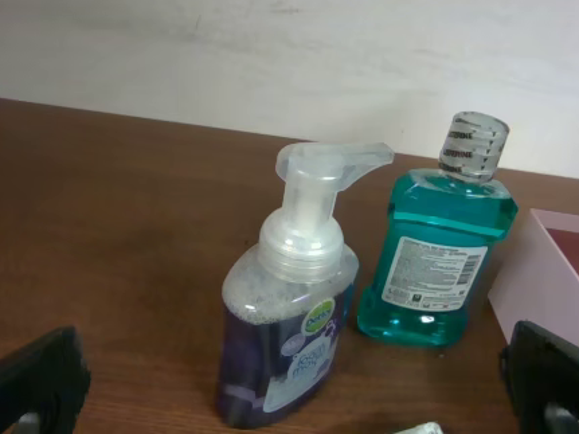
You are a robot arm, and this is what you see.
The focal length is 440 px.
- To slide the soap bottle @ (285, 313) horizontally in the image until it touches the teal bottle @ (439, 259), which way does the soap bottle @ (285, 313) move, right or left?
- Right
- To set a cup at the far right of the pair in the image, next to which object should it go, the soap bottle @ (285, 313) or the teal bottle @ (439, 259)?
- The teal bottle
